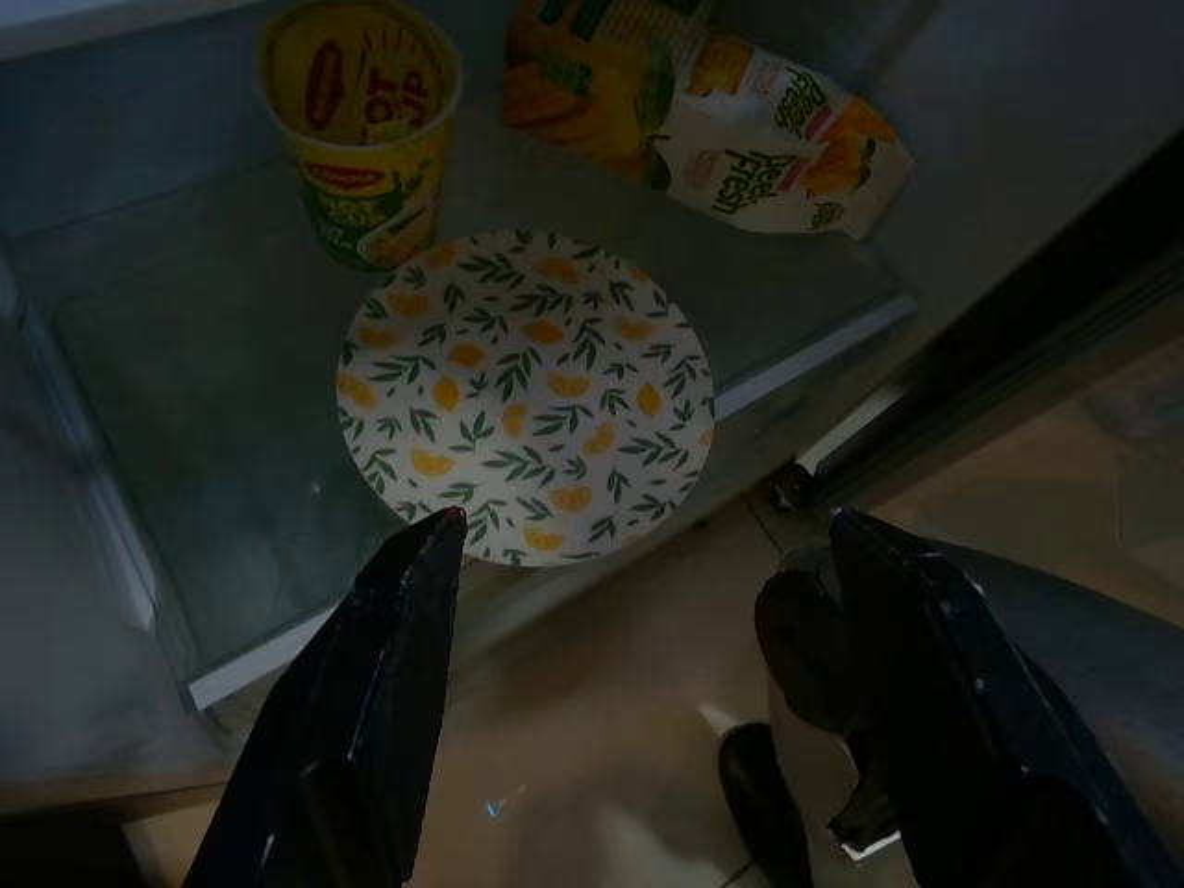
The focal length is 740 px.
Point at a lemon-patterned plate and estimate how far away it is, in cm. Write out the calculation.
Location: (528, 393)
Endpoints: (361, 307), (691, 486)
Size in the image = sqrt((691 - 361)^2 + (486 - 307)^2) = 375 px
Physical size ≈ 13.6 cm
Distance from the camera = focal length * physical size / size in the image = 740 * 13.6 / 375 = 26.8 cm
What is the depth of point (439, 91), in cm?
24.0
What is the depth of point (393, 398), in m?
0.26
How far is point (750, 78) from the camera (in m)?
0.29
